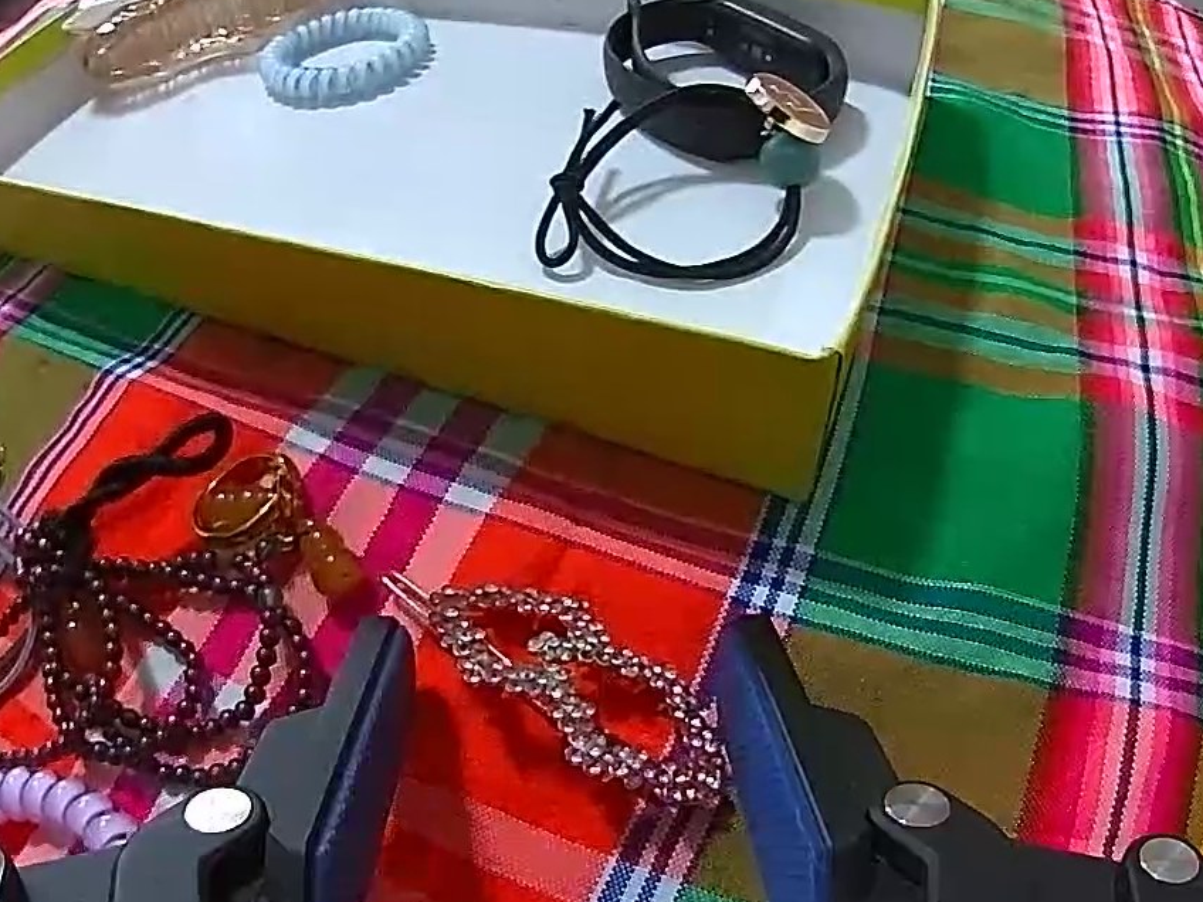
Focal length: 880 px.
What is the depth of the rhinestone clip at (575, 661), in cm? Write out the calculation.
Actual size: about 1.7 cm
Opposite edges: (537, 714), (604, 622)
Apparent size = sqrt((604 - 537)^2 + (714 - 622)^2) = 114 px
Distance from the camera = focal length * actual size / apparent size = 880 * 1.7 / 114 = 13.1 cm
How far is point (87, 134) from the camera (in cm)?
24.7
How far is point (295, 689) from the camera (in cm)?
12.7
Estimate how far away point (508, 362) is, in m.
0.142
